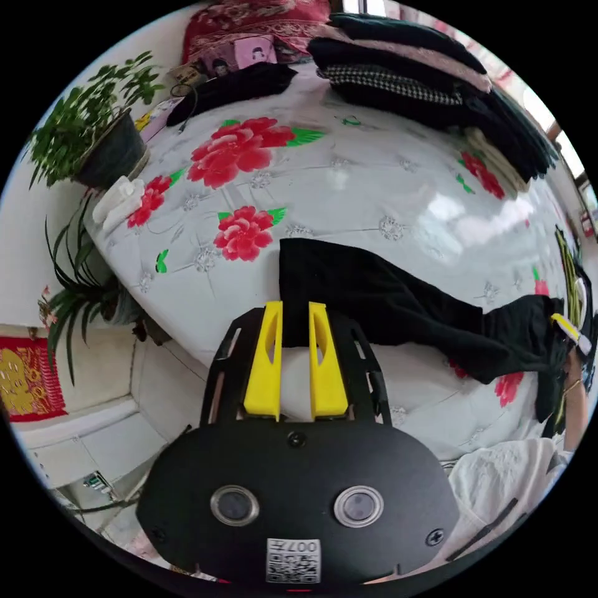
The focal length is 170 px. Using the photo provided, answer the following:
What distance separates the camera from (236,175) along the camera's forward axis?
0.214m

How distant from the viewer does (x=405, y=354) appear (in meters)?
0.171

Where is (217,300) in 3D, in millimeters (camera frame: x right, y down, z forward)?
(-96, -3, 190)

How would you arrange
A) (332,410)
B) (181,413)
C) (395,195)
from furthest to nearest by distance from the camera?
(181,413) → (395,195) → (332,410)

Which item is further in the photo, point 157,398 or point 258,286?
point 157,398

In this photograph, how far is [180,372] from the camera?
1.065m

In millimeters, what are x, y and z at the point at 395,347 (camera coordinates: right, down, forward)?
(104, 48, 173)

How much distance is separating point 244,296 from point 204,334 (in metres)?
0.069

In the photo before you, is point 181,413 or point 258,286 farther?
point 181,413

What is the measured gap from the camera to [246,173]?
0.697 feet

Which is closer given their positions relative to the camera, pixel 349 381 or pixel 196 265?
pixel 349 381

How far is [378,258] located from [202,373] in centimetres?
128.1

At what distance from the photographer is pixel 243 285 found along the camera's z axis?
0.624 ft

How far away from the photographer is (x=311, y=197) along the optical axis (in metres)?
0.201

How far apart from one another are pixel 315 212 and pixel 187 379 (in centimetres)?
138.2

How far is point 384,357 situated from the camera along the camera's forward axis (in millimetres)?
172

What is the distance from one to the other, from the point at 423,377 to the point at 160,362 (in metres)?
1.608

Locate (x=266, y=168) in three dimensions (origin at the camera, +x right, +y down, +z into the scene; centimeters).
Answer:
(-5.1, -19.8, 21.1)

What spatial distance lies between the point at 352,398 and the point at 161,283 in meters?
0.267

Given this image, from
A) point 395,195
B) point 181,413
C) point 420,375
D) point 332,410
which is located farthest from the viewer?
point 181,413

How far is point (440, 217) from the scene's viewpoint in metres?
0.188

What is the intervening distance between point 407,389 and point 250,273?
0.225 m

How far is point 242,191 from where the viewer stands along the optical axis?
0.686ft
